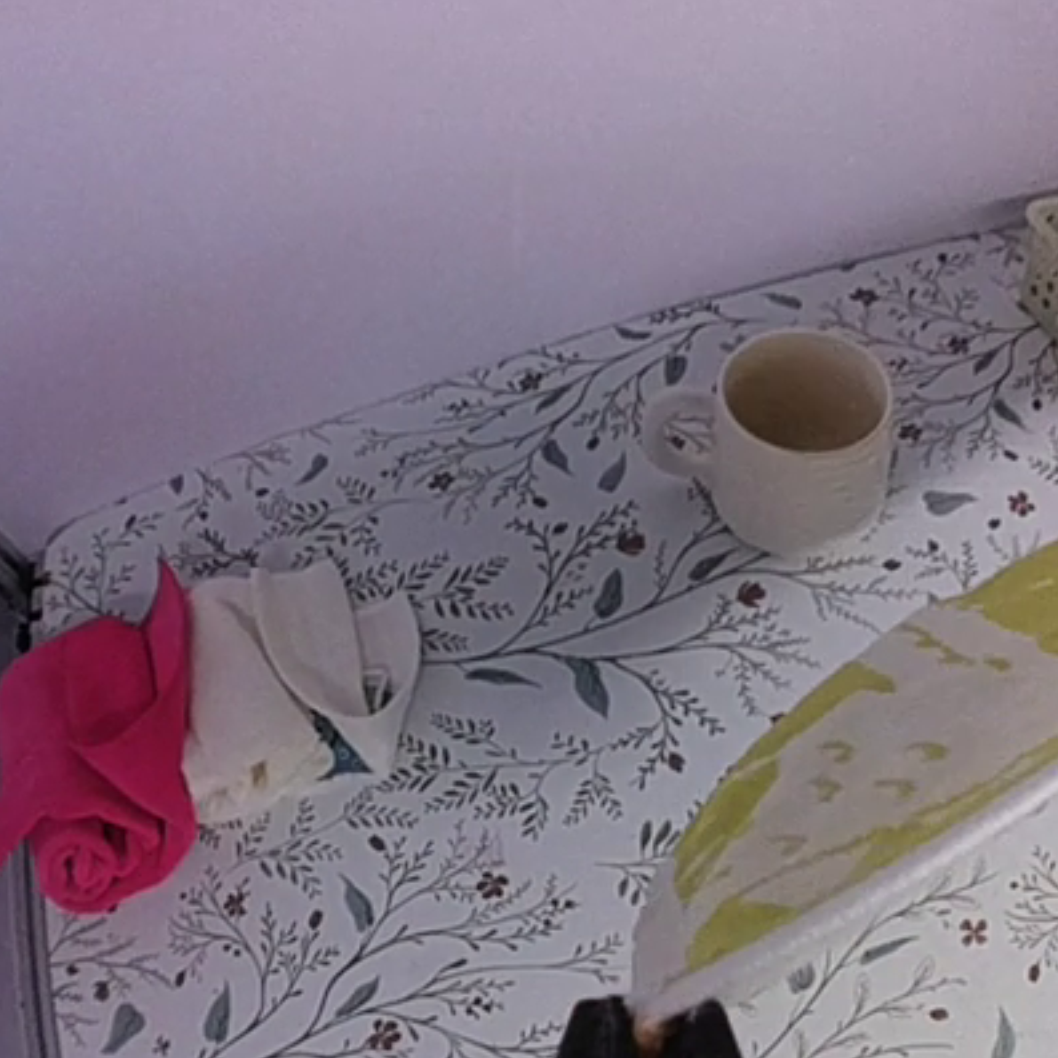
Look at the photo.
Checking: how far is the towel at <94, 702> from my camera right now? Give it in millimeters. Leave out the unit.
417
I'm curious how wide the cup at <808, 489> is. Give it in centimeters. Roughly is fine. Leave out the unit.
11
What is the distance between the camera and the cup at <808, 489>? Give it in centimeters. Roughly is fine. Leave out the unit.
44
